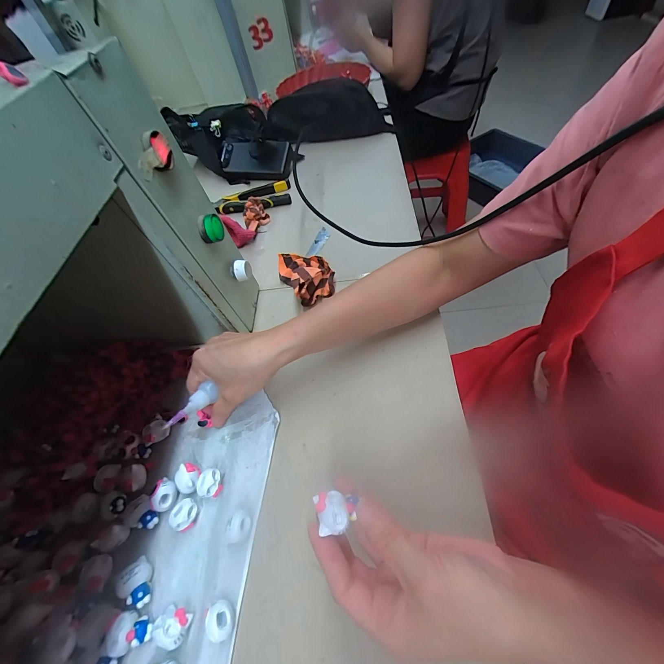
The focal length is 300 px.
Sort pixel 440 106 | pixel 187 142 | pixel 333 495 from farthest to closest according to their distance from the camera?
pixel 440 106 → pixel 187 142 → pixel 333 495

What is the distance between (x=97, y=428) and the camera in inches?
12.81

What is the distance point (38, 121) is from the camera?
0.535 feet

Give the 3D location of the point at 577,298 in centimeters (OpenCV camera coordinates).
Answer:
(17.6, -2.4, 21.4)

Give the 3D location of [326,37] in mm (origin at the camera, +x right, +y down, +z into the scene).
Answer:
(-19, -1117, 1137)

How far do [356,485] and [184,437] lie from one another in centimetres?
19.2

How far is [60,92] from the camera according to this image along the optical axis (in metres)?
0.179

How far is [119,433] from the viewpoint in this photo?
335 millimetres

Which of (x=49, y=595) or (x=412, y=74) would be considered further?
(x=412, y=74)

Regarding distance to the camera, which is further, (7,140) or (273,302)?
(273,302)

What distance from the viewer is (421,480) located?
285mm

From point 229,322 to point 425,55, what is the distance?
99.2 cm

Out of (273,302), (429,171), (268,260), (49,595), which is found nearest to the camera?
(49,595)

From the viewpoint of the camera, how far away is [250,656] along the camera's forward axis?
9.19 inches

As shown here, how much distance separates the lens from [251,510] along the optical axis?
29.1 centimetres

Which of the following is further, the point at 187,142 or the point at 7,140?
the point at 187,142

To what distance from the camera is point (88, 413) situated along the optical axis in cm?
32.9

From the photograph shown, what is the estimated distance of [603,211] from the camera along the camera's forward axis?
197 millimetres

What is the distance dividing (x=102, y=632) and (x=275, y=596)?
136 millimetres

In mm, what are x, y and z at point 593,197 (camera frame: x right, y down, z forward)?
(175, -90, 201)

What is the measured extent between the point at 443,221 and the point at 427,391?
1.615m

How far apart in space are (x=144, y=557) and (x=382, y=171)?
2.288 feet

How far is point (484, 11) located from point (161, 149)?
3.298ft
